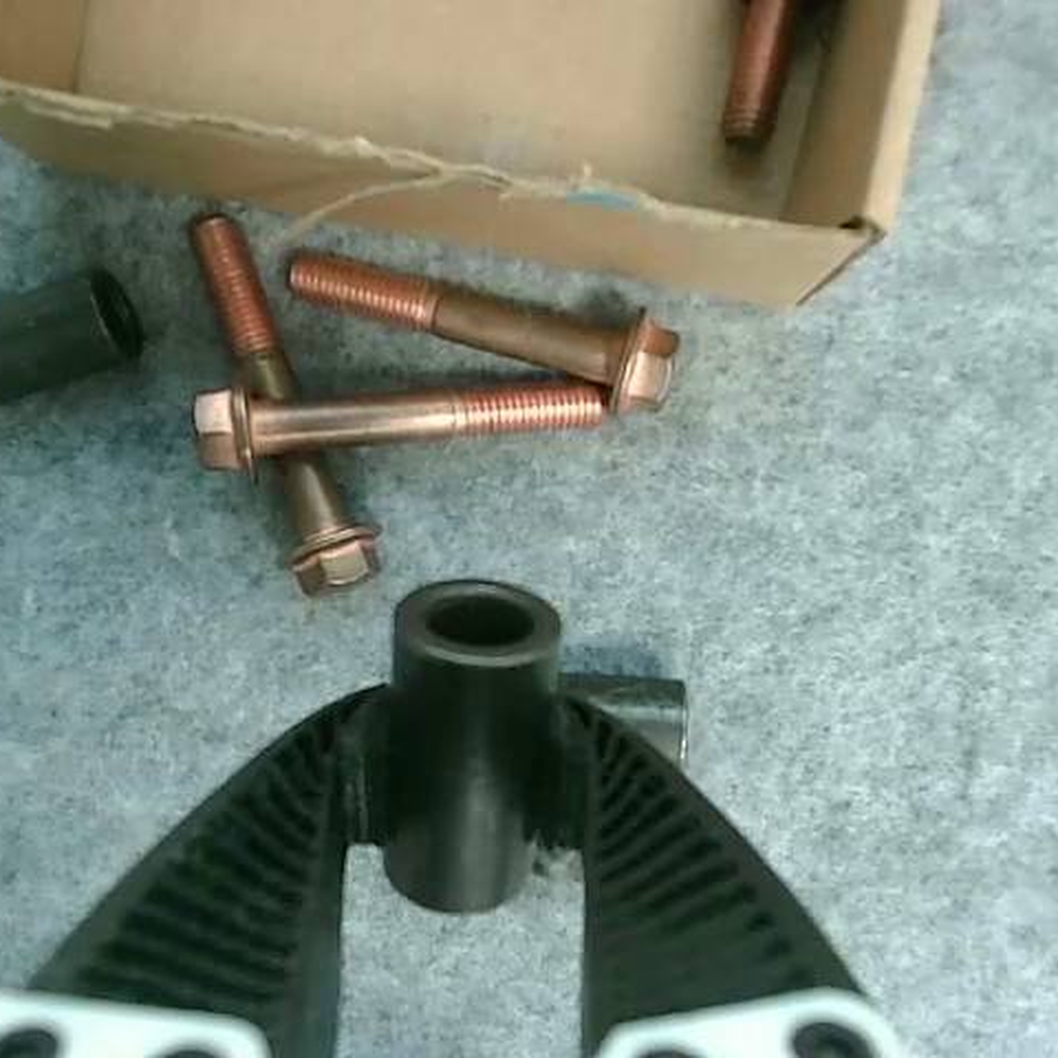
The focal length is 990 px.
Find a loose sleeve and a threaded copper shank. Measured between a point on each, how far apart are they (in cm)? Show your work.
Loose sleeve: at (29, 338), depth ≈ 18.5 cm
Threaded copper shank: at (754, 65), depth ≈ 18.6 cm
Offset in the image plane ≈ 14.4 cm
Depth offset = 18.6 − 18.5 = 0.1 cm
Distance = √(offset in the image plane² + depth offset²) = √(14.4² + 0.1²) = 14.4 cm
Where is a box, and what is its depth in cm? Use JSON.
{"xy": [450, 199], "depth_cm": 16.1}
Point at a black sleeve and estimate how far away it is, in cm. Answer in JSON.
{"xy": [463, 796], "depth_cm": 11.0}
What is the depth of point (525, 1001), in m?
0.197
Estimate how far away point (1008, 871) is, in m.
0.194
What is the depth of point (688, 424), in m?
0.195
